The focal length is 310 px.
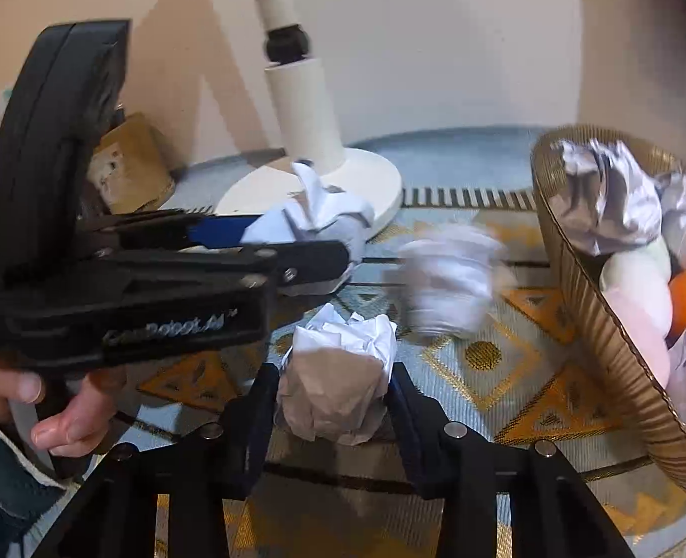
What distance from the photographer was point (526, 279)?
0.537 feet

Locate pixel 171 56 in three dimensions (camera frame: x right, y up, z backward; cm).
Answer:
(-18.7, 25.4, -24.0)

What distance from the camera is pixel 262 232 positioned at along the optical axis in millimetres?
142

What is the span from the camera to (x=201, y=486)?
0.172 ft

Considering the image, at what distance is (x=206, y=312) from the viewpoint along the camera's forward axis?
6.8 centimetres

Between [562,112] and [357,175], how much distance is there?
9.17 inches

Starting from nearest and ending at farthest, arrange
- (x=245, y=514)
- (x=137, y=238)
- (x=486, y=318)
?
(x=245, y=514)
(x=137, y=238)
(x=486, y=318)

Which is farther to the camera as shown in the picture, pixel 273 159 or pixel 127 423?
pixel 273 159

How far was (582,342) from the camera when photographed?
0.127 metres

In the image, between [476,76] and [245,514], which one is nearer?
[245,514]

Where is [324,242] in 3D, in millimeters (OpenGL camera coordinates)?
(-7, 15, -126)

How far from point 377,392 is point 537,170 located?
0.405ft

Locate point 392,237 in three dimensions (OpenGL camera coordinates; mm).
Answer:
(34, 28, -207)

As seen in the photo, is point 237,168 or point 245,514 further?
point 237,168

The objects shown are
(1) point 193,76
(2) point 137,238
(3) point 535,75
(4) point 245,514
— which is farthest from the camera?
(1) point 193,76

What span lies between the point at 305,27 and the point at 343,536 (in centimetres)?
36.2

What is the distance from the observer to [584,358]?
121 millimetres

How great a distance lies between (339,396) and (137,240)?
11.8 cm

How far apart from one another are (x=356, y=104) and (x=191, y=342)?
0.938 feet

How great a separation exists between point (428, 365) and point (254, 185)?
21.4cm

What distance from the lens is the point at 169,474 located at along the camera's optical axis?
5.9 centimetres

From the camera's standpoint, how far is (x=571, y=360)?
0.123 metres

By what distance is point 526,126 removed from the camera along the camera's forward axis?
248 millimetres
